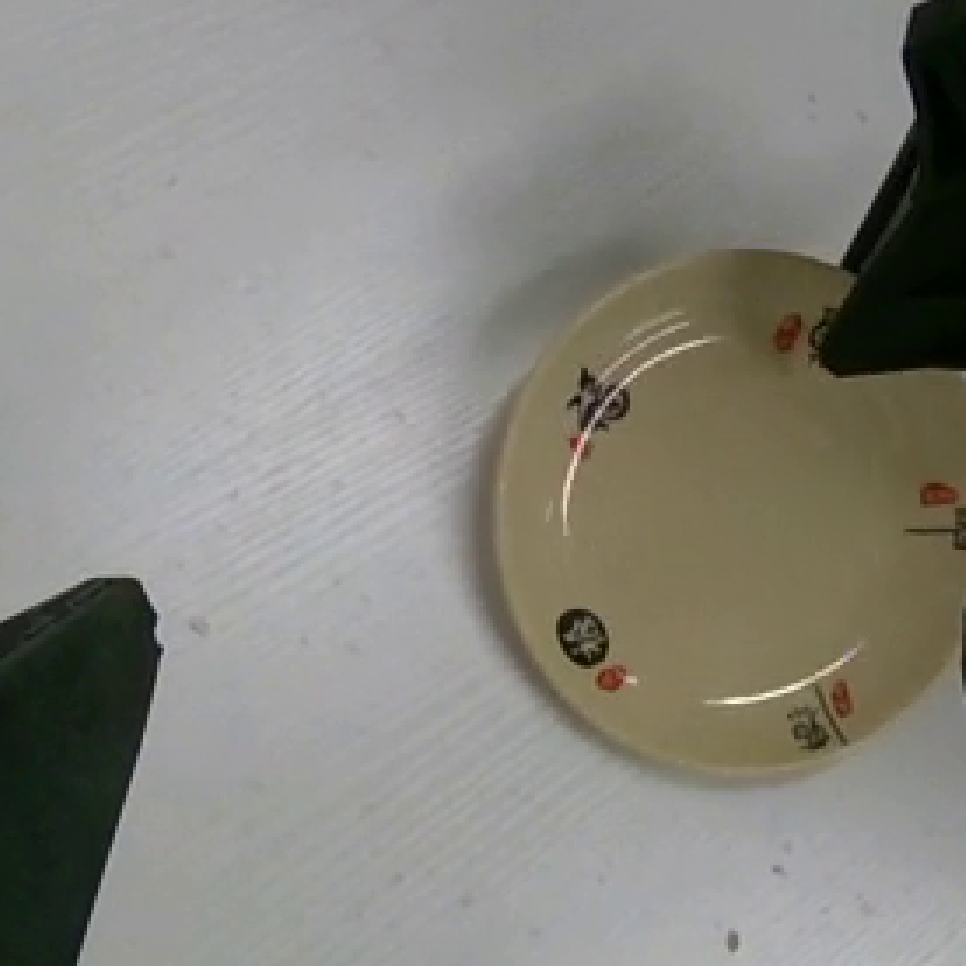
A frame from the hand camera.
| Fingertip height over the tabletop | 23 cm |
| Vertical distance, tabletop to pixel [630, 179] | 0 cm |
